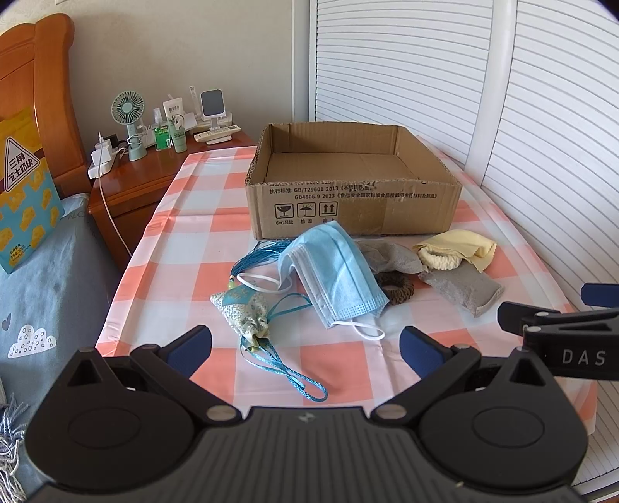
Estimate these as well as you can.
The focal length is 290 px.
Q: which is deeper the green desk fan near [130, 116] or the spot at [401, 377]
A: the green desk fan near [130, 116]
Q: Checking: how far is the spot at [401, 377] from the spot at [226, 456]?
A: roughly 0.206 metres
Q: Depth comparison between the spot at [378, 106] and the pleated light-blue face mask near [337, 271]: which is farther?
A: the spot at [378, 106]
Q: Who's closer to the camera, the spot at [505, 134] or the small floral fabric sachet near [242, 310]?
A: the small floral fabric sachet near [242, 310]
